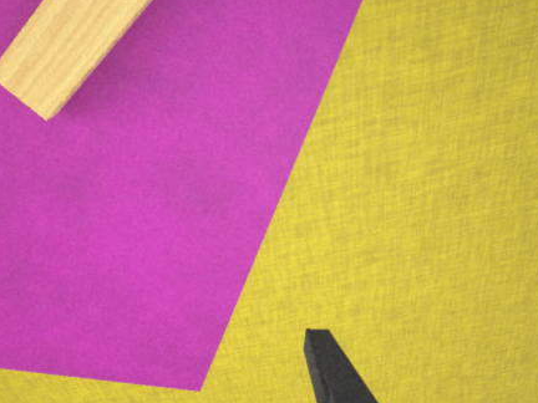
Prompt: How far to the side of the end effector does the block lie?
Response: left 5.6 cm

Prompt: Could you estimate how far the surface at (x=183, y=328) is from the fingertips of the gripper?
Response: 23.0 cm

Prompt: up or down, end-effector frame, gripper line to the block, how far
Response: up 8.9 cm

